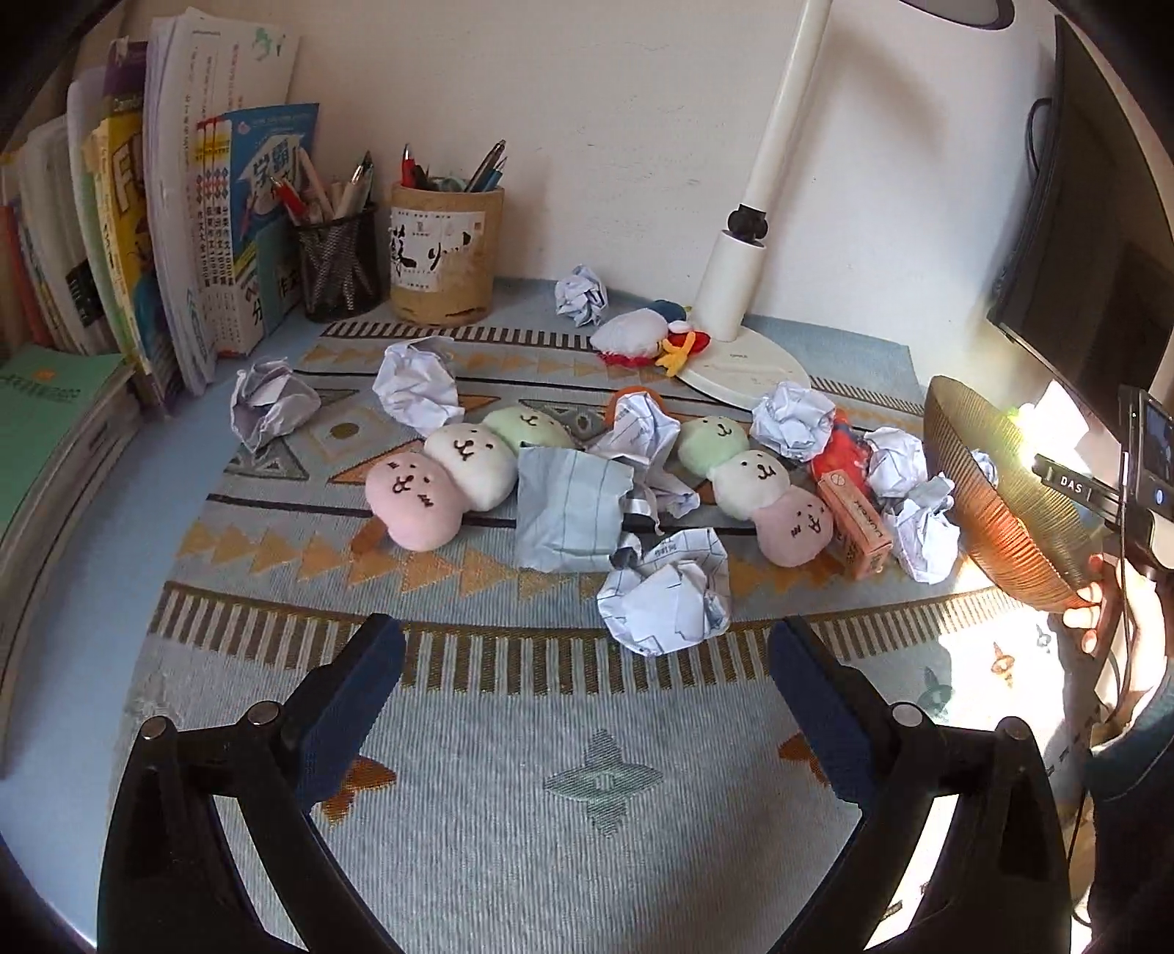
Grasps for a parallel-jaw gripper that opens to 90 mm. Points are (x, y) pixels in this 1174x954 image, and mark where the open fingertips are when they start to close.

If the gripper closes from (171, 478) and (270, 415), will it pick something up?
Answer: No

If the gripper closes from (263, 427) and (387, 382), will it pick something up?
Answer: No

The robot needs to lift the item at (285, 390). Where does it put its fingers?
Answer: [[230, 442], [313, 383]]

